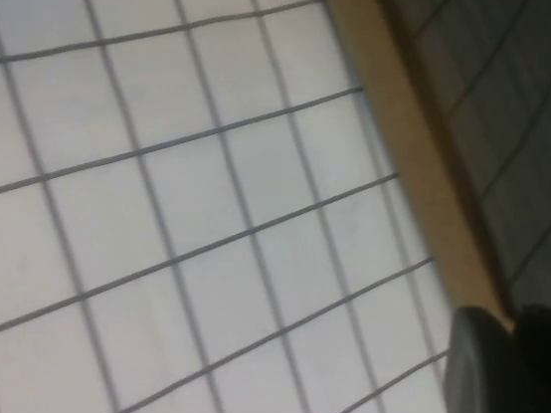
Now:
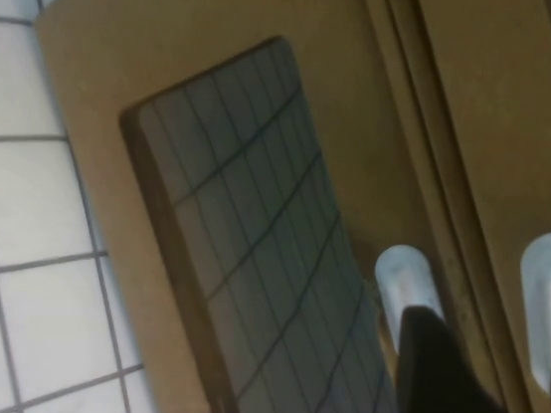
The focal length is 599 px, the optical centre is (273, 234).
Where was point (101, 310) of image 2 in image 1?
[362, 134]
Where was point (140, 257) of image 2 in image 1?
[390, 85]
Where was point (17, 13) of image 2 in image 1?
out of view
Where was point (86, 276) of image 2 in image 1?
[348, 109]
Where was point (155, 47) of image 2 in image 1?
out of view
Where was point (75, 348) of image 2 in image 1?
[347, 162]
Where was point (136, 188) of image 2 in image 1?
[383, 29]
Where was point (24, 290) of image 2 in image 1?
[309, 121]
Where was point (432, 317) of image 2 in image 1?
on the gripper
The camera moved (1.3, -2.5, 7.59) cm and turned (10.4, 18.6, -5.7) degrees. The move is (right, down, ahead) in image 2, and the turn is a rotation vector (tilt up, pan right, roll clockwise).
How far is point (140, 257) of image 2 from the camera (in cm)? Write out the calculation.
In image 1: (390, 85)
Lens distortion: small
With the camera's turn undone = (390, 85) rotated by (-10.4, -18.6, 5.7) degrees = (201, 201)
Disparity in x = 201 - 140 = 61 px
Pixels from centre = 201 - 273 = -72 px
Depth = (focal length * move right - pixels from centre * move ahead) / disparity = (599 * 1.3 - (-72) * 7.59) / 61 = (778.7 - (-546.48)) / 61 = 1325.18 / 61 = 21.7 cm
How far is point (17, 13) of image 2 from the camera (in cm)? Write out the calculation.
In image 1: out of view, so can't triangulate
Depth by eye: about 23.6 cm
